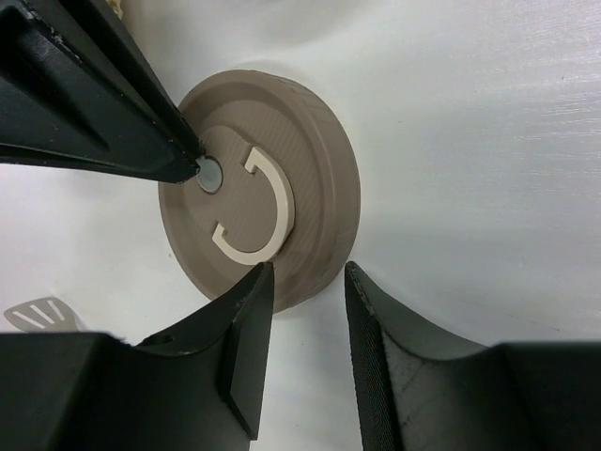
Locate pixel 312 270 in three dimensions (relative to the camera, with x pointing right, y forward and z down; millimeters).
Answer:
(3, 155, 19)

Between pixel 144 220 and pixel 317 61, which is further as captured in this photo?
pixel 144 220

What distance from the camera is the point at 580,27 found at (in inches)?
4.25

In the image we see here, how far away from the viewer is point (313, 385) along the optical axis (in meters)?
0.186

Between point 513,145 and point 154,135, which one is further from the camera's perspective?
point 154,135

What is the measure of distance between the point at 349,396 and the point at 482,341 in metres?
0.070

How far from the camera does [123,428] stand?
0.042 metres

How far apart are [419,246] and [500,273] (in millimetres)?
30

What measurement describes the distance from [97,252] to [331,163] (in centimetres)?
24.1

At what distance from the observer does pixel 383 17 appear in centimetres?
14.0

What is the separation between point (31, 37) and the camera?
115 millimetres

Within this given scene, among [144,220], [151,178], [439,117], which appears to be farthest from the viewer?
[144,220]

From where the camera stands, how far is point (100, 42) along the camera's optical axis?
0.143 m

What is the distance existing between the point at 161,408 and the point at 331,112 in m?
0.133

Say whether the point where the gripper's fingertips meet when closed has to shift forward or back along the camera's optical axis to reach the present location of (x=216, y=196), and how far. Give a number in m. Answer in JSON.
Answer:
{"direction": "forward", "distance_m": 0.032}

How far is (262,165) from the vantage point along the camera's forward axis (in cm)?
16.0

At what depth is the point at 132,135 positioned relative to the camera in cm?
14.3

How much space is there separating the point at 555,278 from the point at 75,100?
7.01 inches

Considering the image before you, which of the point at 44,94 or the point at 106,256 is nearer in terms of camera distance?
the point at 44,94

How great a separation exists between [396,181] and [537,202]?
0.049m

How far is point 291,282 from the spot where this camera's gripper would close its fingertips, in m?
0.017

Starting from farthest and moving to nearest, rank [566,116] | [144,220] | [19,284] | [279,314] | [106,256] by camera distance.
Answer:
[19,284]
[106,256]
[144,220]
[279,314]
[566,116]

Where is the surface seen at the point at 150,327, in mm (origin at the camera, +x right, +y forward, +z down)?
(-113, 267, 74)

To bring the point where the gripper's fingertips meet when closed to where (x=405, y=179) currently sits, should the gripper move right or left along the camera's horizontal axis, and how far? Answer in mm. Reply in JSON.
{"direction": "right", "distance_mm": 38}

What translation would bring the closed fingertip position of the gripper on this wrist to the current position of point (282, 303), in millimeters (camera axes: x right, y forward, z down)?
(-12, 19, 16)

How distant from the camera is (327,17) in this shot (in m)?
0.153

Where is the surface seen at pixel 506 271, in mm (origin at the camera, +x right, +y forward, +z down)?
(71, 128, 16)
